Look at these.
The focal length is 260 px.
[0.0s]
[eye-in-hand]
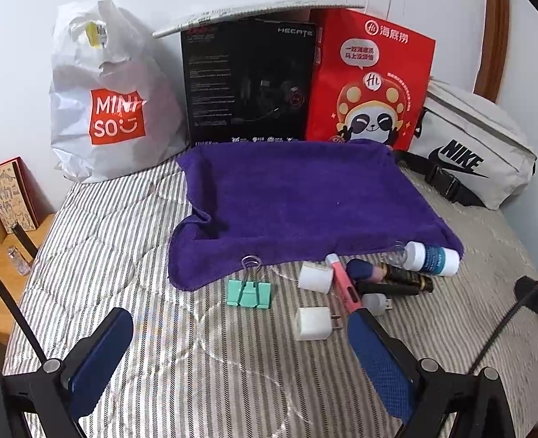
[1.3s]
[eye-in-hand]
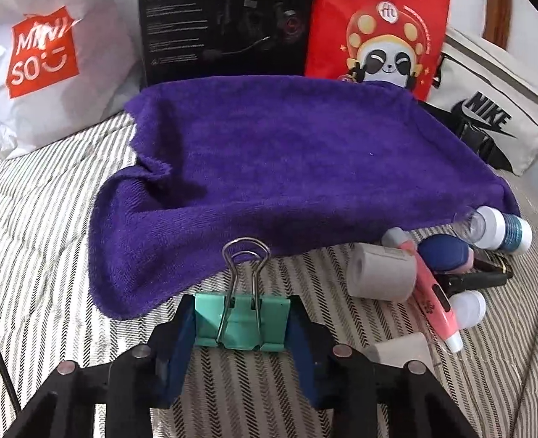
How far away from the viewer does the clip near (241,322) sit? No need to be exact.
~104 mm
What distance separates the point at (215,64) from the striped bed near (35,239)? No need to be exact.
~273 mm
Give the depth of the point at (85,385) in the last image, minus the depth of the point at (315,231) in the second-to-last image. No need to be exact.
-264 mm
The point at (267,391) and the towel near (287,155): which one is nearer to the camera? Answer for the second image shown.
the point at (267,391)
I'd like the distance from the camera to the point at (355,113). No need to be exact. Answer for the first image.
~412 mm
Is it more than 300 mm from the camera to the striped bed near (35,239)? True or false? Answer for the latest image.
false
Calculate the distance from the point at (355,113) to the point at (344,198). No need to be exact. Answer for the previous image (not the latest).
~167 mm
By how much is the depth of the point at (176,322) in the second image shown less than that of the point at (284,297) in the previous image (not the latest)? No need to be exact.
167 mm
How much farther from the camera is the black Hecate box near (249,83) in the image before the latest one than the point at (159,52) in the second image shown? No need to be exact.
133 mm
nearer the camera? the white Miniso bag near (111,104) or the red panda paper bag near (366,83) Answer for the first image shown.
the white Miniso bag
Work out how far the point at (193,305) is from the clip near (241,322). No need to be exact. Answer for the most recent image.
~22 mm
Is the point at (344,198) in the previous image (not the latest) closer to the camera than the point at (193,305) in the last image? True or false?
false
